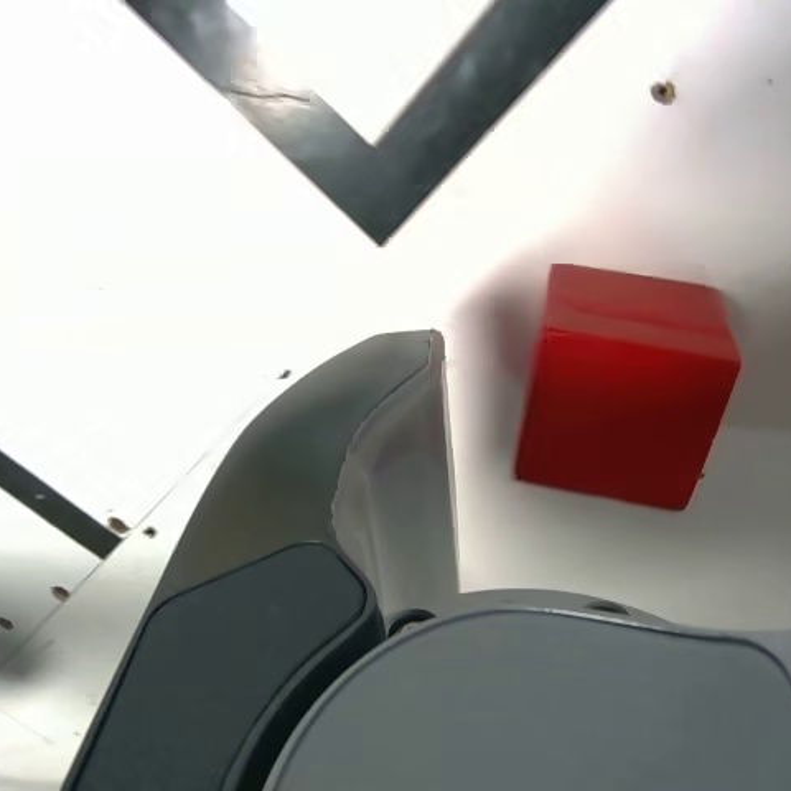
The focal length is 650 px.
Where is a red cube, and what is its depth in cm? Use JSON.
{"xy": [630, 389], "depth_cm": 13.1}
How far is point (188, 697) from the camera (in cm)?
6.1
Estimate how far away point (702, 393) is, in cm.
12.8
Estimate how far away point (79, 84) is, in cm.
16.4
